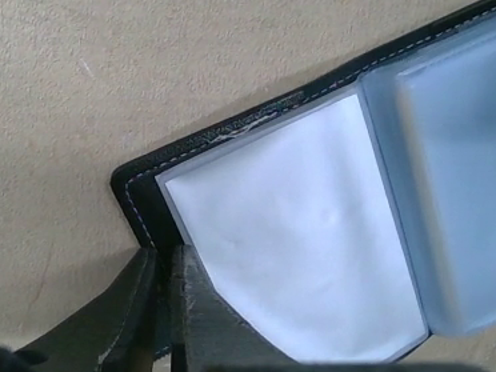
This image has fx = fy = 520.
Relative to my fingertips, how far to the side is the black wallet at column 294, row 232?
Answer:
1.5 in to the right
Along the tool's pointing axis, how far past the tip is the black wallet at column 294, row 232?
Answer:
~0.3 in
